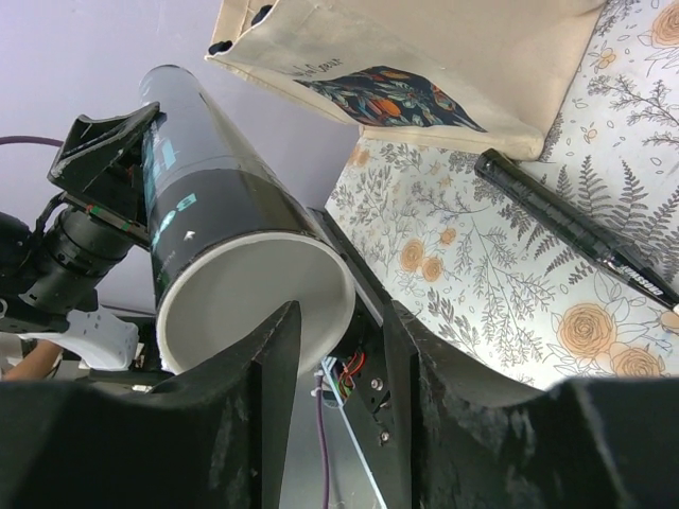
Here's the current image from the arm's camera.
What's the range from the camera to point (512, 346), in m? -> Roughly 0.346 meters.
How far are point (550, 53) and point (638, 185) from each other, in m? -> Roughly 0.146 meters.
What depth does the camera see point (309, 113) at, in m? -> Roughly 0.673 meters.
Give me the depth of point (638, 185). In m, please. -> Roughly 0.294 meters.
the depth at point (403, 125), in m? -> Roughly 0.522 meters.
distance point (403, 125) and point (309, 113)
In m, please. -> Roughly 0.212 meters.
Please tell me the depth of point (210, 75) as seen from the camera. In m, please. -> Roughly 0.598 meters.
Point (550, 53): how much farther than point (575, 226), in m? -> Roughly 0.057 meters.
